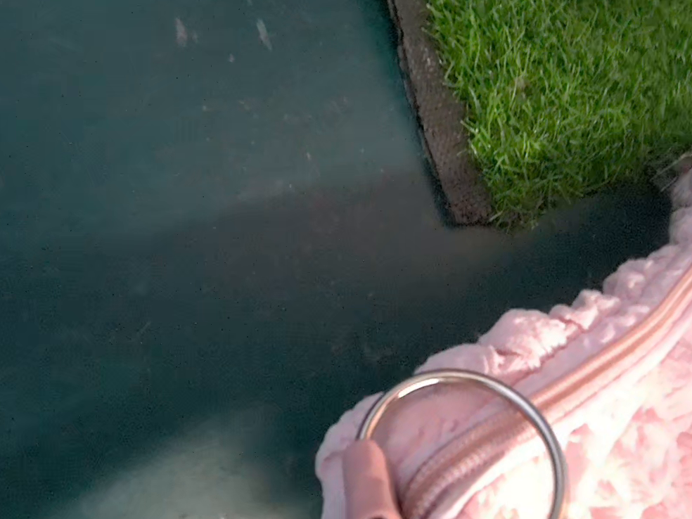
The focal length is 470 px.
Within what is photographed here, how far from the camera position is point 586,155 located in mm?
191

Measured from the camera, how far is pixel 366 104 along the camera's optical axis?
0.159 metres

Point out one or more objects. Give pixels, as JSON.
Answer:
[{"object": "metal ring", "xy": [466, 478]}]

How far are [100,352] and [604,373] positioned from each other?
0.435 feet

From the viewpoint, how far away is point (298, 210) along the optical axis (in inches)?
5.85

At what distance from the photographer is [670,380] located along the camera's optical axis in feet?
0.436

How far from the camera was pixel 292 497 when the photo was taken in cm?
14.4

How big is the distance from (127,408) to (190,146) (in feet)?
0.218

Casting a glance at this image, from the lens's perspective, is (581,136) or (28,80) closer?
(28,80)

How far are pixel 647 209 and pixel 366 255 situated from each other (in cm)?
15.8

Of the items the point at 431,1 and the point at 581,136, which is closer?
the point at 431,1

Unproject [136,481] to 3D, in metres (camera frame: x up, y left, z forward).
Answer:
(-0.054, 0.053, 0.129)

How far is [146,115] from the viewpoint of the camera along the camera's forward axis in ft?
0.441

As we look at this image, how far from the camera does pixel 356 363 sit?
15.4 cm

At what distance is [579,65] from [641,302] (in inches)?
3.96

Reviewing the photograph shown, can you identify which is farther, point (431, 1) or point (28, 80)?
point (431, 1)

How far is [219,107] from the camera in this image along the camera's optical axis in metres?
0.141

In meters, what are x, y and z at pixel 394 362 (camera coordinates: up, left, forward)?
(-0.033, -0.018, 0.159)
